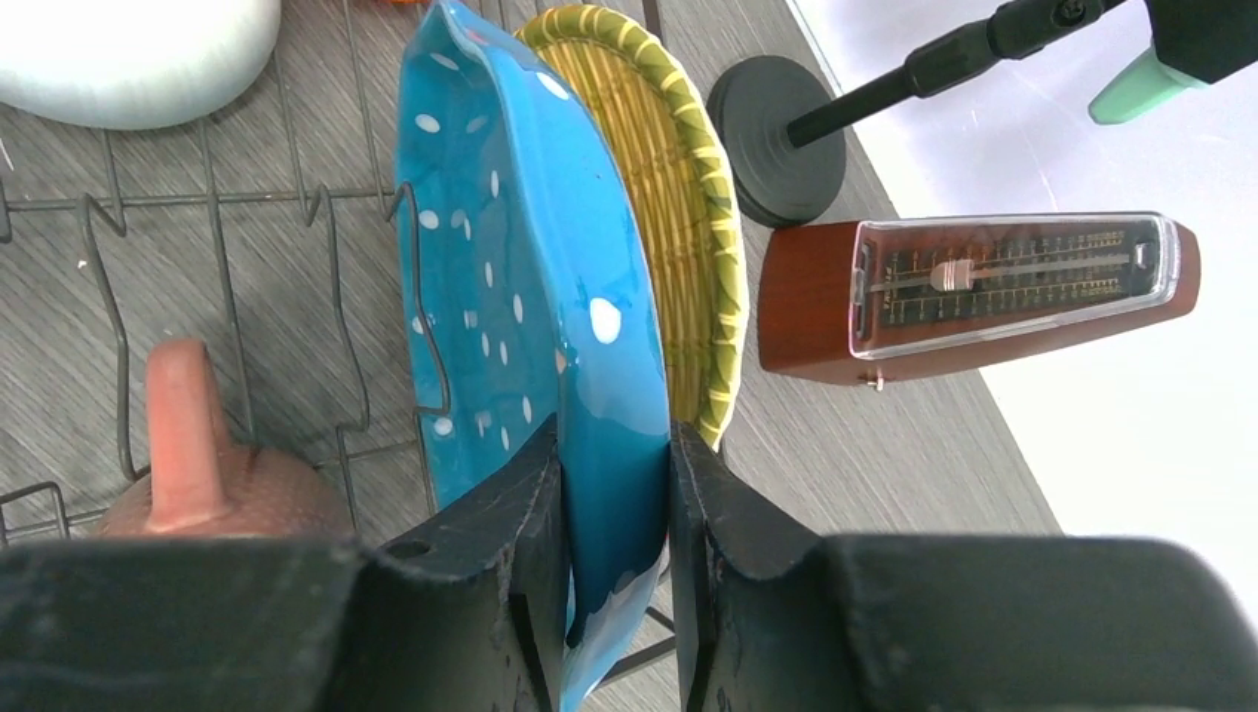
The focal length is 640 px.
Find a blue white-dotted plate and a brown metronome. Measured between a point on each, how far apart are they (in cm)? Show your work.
Blue white-dotted plate: pixel (539, 171), depth: about 11.6 cm
Brown metronome: pixel (902, 300), depth: about 34.2 cm
Gap across the image: about 16.1 cm
Depth gap = 34.2 - 11.6 = 22.6 cm
Straight-line distance = sqrt(gap across the image^2 + depth gap^2) = sqrt(16.1^2 + 22.6^2) = 27.7 cm
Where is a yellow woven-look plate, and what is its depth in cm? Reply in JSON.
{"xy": [626, 77], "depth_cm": 19.2}
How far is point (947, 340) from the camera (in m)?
0.32
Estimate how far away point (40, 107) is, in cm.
19.6
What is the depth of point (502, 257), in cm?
20.9
